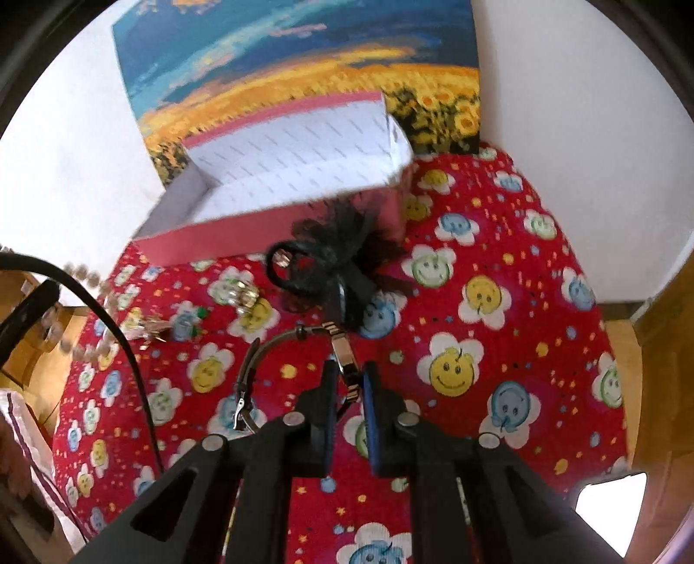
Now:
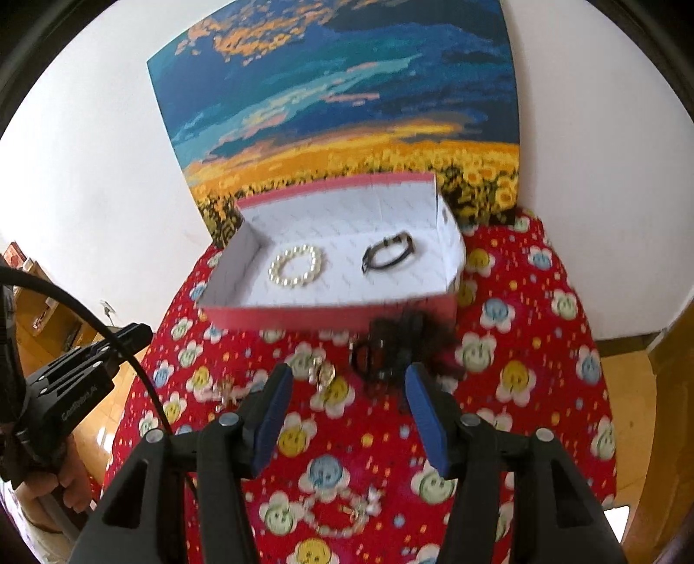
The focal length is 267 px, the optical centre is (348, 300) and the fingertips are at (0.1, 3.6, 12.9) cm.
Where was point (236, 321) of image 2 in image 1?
[167, 251]
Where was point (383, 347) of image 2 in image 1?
[305, 250]
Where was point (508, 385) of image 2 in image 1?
[474, 304]
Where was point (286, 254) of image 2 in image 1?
[230, 190]
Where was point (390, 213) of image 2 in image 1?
[338, 139]
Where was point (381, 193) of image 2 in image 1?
[326, 117]
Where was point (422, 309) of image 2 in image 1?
[353, 205]
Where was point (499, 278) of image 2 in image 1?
[460, 195]
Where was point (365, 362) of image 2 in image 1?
[285, 271]
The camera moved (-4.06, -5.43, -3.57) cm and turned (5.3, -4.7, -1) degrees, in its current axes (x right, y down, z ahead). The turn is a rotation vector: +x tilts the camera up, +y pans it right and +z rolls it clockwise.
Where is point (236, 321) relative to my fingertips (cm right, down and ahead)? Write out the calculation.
Match in image 1: (167, 251)
Lens distortion: too large to triangulate
Depth ≈ 28.0 cm
Right of the camera ≈ -12.6 cm
Down from the camera ≈ 2.3 cm
Offset = (right, down, depth) - fingertips = (-12.6, 2.3, 28.0) - (0.1, 3.6, 12.9) = (-12.7, -1.3, 15.1) cm
Between the fingers? no
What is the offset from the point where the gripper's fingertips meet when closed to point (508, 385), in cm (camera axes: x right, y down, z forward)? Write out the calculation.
Match in image 1: (474, 304)
Lens distortion: too large to triangulate
Depth ≈ 19.0 cm
Right of the camera ≈ 13.7 cm
Down from the camera ≈ 7.3 cm
Offset = (right, down, depth) - fingertips = (13.7, 7.3, 19.0) - (0.1, 3.6, 12.9) = (13.6, 3.7, 6.1) cm
Between the fingers? no
